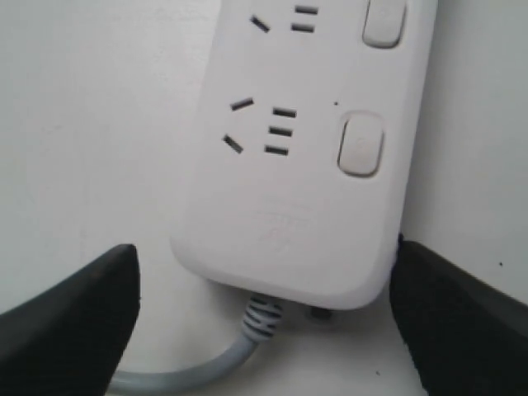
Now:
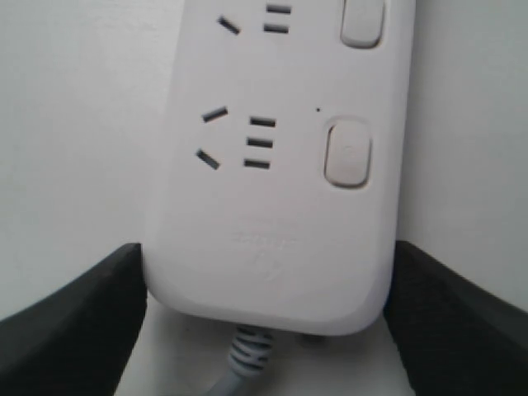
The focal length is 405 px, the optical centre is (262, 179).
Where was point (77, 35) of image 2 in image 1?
[157, 27]
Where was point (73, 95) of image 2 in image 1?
[154, 81]
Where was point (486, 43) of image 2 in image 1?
out of view
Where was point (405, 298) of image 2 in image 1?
on the gripper
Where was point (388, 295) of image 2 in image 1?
on the gripper
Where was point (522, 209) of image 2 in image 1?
out of view
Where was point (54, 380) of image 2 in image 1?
on the gripper
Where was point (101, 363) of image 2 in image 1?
on the gripper
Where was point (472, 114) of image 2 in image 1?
out of view
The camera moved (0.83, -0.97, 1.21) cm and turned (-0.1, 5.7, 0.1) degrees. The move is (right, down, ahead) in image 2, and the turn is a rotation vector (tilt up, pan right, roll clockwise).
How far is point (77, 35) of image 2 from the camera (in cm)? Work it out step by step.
Match in image 1: (157, 27)
Lens distortion: small
Without the rotation = (157, 27) rotated by (0.1, -5.7, -0.1) degrees = (112, 22)
Shift in x = 112 − 77 = 35 px
Pixels from centre = 112 − 262 = -150 px
Depth = (focal length × move right − pixels from centre × move ahead) / shift = (405 × 0.83 − (-150) × 1.21) / 35 = (336.15 − (-181.5)) / 35 = 517.65 / 35 = 14.8 cm
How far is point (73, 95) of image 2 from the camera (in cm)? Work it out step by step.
Match in image 1: (154, 81)
Lens distortion: small
Without the rotation = (154, 81) rotated by (0.1, -5.7, -0.1) degrees = (109, 77)
Shift in x = 109 − 73 = 36 px
Pixels from centre = 109 − 262 = -153 px
Depth = (focal length × move right − pixels from centre × move ahead) / shift = (405 × 0.83 − (-153) × 1.21) / 36 = (336.15 − (-185.13)) / 36 = 521.28 / 36 = 14.5 cm
